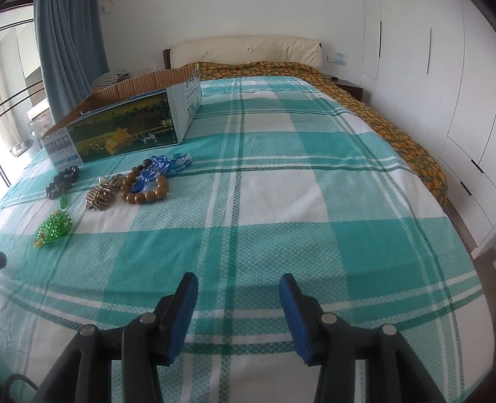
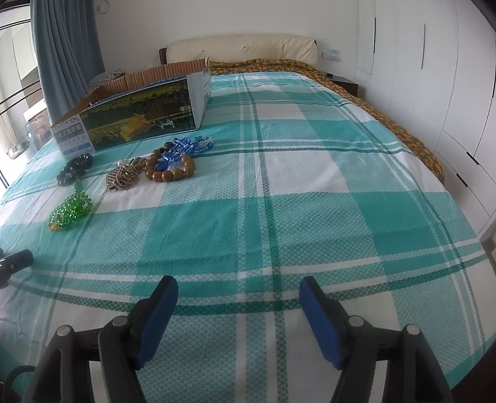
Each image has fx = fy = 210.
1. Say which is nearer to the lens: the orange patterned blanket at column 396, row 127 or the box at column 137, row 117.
the box
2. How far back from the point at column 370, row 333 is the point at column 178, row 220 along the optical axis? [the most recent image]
10.6 cm
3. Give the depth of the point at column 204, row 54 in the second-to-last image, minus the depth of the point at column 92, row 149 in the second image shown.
154.8 cm
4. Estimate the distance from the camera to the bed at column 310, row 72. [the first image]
187.4 cm
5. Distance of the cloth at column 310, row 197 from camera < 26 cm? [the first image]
yes
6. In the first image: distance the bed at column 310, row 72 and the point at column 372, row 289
233.8 cm
